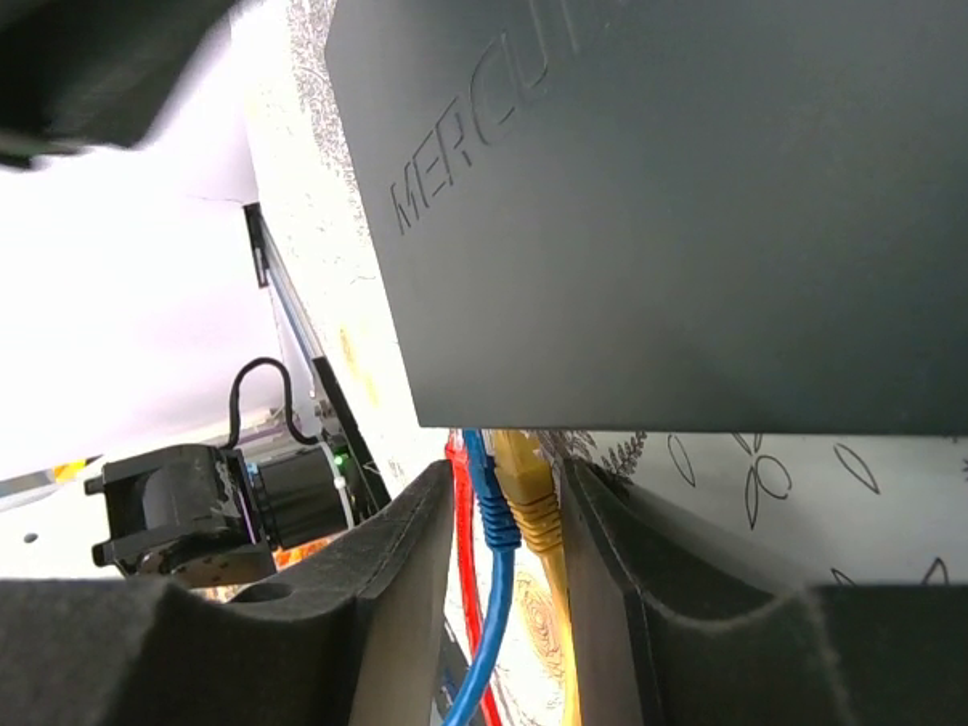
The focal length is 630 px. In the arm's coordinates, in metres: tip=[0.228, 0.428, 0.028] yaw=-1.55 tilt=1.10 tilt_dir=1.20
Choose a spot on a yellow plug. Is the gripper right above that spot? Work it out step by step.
Yellow plug: at (540, 501)
Spot straight below the gripper: (521, 469)
Offset right in the image ≈ 0.004 m
Offset up in the image ≈ -0.008 m
Image right, in the arm's axes = (cos(yaw), sin(yaw)) = (cos(-1.55), sin(-1.55)) = (0.021, -1.000)
Image up, in the arm's axes = (-sin(yaw), cos(yaw)) = (1.000, 0.021)
Move = offset right · image right + offset up · image up = 0.004 · (0.021, -1.000) + (-0.008) · (1.000, 0.021) = (-0.008, -0.004) m
Goal = tip + move = (0.228, 0.428) + (-0.008, -0.004) = (0.220, 0.424) m
Length of the move = √((-0.008)² + (-0.004)²) = 0.009 m
Lined up (within 0.02 m)? 0.009 < 0.02, so yes
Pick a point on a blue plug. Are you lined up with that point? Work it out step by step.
Blue plug: at (496, 497)
Spot straight below the gripper: (521, 469)
Offset right in the image ≈ -0.007 m
Offset up in the image ≈ -0.013 m
Image right, in the arm's axes = (cos(yaw), sin(yaw)) = (cos(-1.55), sin(-1.55)) = (0.021, -1.000)
Image up, in the arm's axes = (-sin(yaw), cos(yaw)) = (1.000, 0.021)
Move = offset right · image right + offset up · image up = -0.007 · (0.021, -1.000) + (-0.013) · (1.000, 0.021) = (-0.013, 0.007) m
Goal = tip + move = (0.228, 0.428) + (-0.013, 0.007) = (0.215, 0.435) m
Length of the move = √((-0.013)² + 0.007²) = 0.015 m
Lined up (within 0.02 m)? 0.015 < 0.02, so yes
